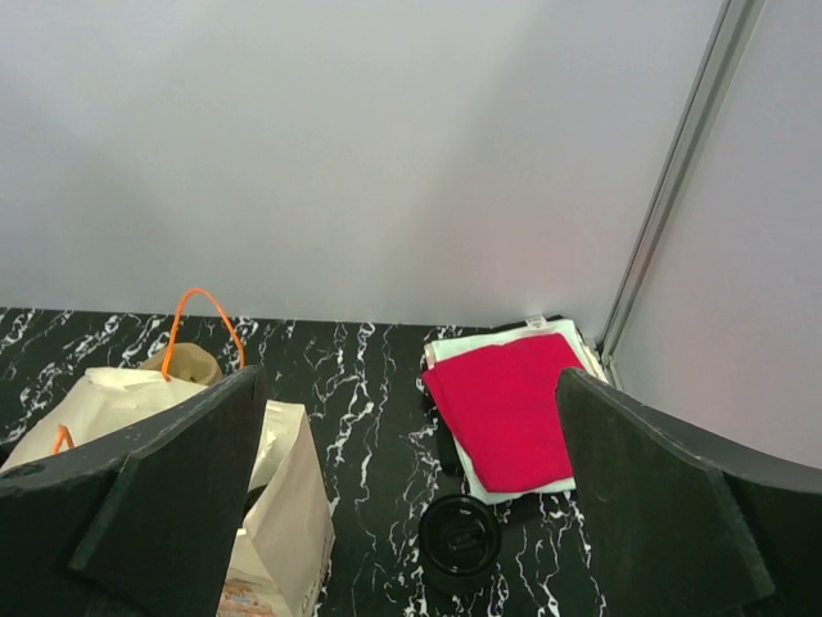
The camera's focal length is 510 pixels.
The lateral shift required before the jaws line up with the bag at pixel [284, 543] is 10.8 cm left.
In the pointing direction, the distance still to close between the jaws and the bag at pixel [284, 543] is 4.2 cm.
